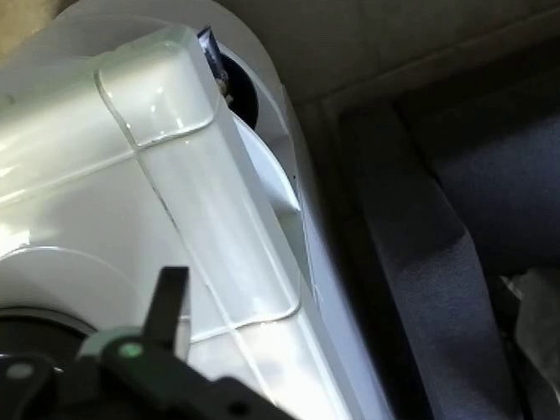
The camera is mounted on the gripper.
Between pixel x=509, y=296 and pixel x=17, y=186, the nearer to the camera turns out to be pixel x=17, y=186.
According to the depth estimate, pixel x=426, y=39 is 52.1 inches from the camera.
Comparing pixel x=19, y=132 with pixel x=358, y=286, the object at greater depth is pixel x=358, y=286.
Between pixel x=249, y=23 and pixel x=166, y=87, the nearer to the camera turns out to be pixel x=166, y=87.
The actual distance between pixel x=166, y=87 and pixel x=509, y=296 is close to 33.6 inches.
